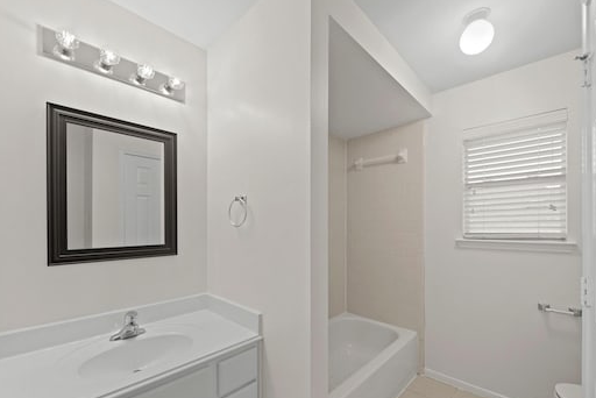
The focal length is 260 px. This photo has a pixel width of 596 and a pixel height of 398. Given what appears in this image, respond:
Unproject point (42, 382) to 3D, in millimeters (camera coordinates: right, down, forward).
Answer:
(-958, 689, 886)

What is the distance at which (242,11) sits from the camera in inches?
61.6

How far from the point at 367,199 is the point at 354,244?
0.53 m

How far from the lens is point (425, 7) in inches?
60.5

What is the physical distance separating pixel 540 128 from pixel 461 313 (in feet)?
4.93

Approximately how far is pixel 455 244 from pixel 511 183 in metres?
0.60

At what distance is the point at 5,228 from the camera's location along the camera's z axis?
106 cm

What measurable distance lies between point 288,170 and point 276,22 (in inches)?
29.5

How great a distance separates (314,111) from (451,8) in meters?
1.04

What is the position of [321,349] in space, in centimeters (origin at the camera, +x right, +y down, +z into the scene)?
(11, 72, 119)

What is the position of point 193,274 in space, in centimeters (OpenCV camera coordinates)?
(-70, 51, 169)

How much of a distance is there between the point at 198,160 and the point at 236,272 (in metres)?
0.81

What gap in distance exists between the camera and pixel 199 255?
68.5 inches

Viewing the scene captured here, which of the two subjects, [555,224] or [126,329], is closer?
[126,329]

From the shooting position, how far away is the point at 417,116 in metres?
2.47

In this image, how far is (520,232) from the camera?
6.54 feet

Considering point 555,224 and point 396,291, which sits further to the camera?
point 396,291

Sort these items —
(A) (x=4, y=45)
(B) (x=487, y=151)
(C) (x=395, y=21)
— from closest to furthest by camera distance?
(A) (x=4, y=45)
(C) (x=395, y=21)
(B) (x=487, y=151)

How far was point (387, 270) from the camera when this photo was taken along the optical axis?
2.63m

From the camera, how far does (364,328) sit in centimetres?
264

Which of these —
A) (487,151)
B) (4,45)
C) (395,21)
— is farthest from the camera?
(487,151)

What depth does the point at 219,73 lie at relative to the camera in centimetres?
174

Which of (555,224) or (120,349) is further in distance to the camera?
(555,224)
